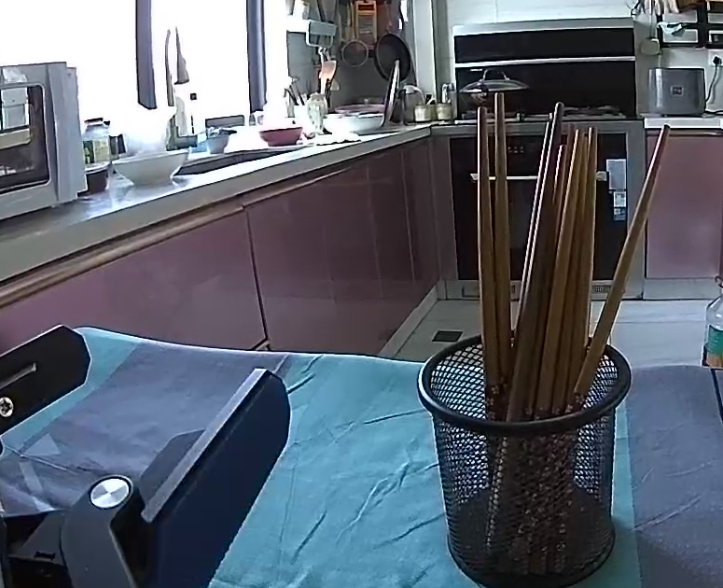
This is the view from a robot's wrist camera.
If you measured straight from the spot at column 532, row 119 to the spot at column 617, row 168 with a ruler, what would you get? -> approx 0.39 m
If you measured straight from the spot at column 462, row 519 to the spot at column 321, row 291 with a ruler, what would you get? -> approx 1.26 m
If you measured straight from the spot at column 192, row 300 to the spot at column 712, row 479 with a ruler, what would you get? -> approx 0.88 m
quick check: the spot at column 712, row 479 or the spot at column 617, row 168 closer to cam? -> That's the spot at column 712, row 479.
